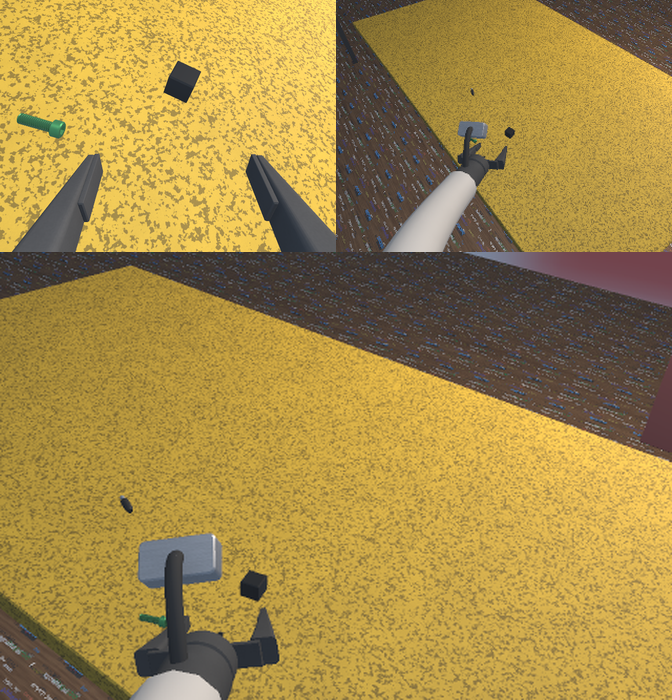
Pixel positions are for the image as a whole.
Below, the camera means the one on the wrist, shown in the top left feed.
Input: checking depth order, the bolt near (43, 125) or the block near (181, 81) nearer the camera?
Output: the bolt
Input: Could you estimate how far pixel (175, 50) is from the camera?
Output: 23.8 cm
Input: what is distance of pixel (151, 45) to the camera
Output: 23.3 cm
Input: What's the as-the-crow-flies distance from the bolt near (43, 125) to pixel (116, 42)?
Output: 11.3 cm
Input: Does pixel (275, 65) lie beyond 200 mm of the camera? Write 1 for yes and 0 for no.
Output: 1
